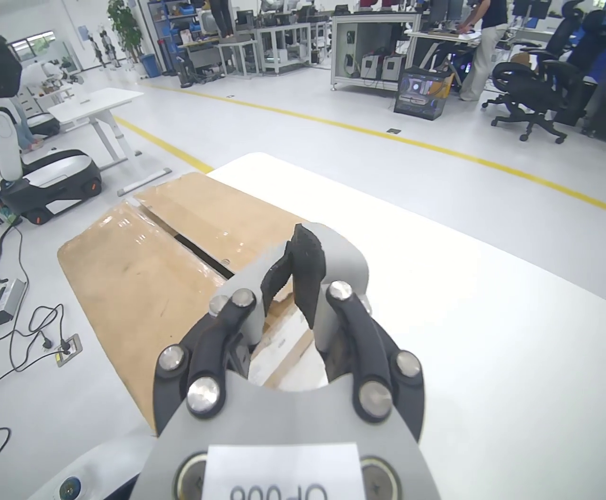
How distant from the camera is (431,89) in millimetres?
2127

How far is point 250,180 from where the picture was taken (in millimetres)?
665

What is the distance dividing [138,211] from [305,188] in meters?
0.396

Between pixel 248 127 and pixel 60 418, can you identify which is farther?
pixel 248 127

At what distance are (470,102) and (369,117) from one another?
133.6cm

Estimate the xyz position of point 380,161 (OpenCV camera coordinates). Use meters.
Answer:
(0.700, -0.661, 1.784)

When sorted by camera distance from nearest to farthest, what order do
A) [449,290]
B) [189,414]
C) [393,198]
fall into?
[189,414]
[449,290]
[393,198]

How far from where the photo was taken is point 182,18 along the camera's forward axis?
4.403 meters

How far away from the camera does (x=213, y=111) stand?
9.802 feet

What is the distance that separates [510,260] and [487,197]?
1354 millimetres

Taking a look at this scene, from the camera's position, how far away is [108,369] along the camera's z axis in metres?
0.913

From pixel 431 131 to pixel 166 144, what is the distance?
271.0 centimetres

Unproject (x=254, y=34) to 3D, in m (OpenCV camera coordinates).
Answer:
(-0.712, -3.987, 4.062)

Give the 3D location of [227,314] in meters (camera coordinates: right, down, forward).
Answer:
(-0.024, 0.025, 0.081)

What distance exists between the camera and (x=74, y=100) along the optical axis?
1712mm

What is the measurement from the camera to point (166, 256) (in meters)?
0.270

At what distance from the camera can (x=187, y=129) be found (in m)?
2.636

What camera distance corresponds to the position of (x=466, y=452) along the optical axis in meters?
0.239

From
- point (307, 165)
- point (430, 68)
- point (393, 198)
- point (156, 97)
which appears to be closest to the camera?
point (393, 198)

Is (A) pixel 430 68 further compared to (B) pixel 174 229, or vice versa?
(A) pixel 430 68

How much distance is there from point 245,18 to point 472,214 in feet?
17.887

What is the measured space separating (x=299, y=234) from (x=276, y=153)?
6.842 feet

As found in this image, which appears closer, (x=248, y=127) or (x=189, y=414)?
(x=189, y=414)
